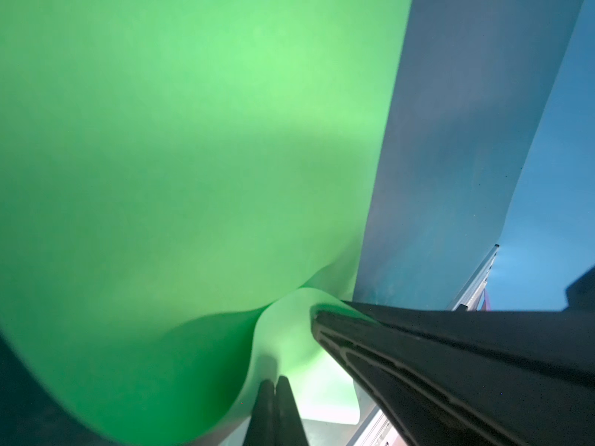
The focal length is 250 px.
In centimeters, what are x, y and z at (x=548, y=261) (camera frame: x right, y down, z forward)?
(43.4, 6.4, 47.5)

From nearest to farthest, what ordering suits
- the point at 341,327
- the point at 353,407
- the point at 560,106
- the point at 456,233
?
the point at 341,327 → the point at 353,407 → the point at 456,233 → the point at 560,106

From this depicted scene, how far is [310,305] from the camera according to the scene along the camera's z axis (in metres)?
0.092

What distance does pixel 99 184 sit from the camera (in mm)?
38

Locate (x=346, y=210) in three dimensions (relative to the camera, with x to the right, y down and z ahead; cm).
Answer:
(1.7, -0.4, 9.3)

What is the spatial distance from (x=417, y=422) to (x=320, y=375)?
0.145 feet

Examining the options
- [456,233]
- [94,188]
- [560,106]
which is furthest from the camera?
[560,106]

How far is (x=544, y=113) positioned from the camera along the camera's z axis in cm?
41.0

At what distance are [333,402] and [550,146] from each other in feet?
1.660

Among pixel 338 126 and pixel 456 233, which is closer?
pixel 338 126

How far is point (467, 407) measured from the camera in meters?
0.068

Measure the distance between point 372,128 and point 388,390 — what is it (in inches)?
3.25

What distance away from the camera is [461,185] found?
20.6cm

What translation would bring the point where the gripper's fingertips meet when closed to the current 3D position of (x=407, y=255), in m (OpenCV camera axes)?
(0.077, -0.036, 0.071)

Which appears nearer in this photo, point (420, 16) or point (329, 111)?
point (329, 111)

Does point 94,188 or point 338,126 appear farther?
point 338,126

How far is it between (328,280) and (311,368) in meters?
0.038

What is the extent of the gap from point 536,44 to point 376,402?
1.003 ft

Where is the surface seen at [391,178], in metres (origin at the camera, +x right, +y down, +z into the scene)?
(0.041, -0.018, 0.118)

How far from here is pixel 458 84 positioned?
14.1 centimetres

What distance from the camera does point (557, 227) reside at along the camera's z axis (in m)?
0.451

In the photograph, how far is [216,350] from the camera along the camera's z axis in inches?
2.56

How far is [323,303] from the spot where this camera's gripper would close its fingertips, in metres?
0.033

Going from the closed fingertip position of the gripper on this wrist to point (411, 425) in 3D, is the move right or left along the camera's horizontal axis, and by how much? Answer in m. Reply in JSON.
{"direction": "right", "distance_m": 0.044}

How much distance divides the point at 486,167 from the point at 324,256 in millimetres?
234

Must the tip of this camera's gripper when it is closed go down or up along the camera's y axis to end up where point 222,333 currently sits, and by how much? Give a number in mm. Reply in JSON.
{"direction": "up", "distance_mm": 27}

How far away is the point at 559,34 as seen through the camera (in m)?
0.302
